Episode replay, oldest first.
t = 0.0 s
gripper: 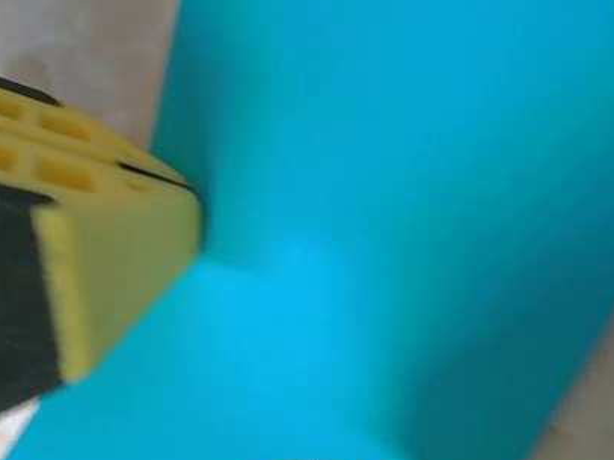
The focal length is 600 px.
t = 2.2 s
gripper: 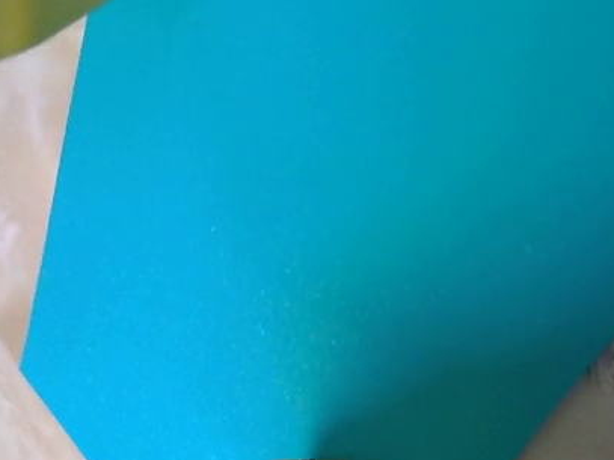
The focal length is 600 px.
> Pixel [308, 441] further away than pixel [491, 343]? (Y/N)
Y
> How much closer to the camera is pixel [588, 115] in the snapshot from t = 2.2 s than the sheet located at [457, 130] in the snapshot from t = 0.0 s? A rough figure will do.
0.03 m
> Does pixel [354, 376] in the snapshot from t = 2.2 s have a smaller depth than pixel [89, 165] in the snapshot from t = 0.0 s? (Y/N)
Y
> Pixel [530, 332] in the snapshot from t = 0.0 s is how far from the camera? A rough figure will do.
0.09 m
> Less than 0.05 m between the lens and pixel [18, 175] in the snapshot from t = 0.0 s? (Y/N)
N
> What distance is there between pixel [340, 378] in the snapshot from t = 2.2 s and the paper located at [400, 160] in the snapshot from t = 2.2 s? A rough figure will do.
0.03 m
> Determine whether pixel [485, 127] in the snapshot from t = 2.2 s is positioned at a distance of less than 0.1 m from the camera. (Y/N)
Y
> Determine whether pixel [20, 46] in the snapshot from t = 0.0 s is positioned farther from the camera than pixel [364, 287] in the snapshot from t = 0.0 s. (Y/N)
Y
